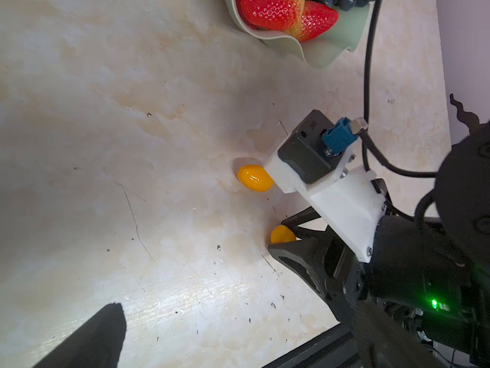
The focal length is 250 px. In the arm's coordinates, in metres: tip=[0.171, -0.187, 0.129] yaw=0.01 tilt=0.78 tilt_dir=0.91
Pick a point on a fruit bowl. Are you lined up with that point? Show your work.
Fruit bowl: at (346, 30)
Spot straight below the gripper: (154, 263)
Gap right in the image ~ 0.180 m
Gap up in the image ~ 0.219 m
Image right, in the arm's axes = (cos(yaw), sin(yaw)) = (cos(0.01), sin(0.01)) = (1.000, 0.010)
Image up, in the arm's axes = (-sin(yaw), cos(yaw)) = (-0.010, 1.000)
Move = gap right * image right + gap up * image up = 0.180 * (1.000, 0.010) + 0.219 * (-0.010, 1.000) = (0.178, 0.221) m
New position = tip + move = (0.171, -0.187) + (0.178, 0.221) = (0.349, 0.034) m
Distance to move = sqrt(0.178**2 + 0.221**2) = 0.284 m
Lined up (within 0.02 m)? 0.284 >= 0.02, so no
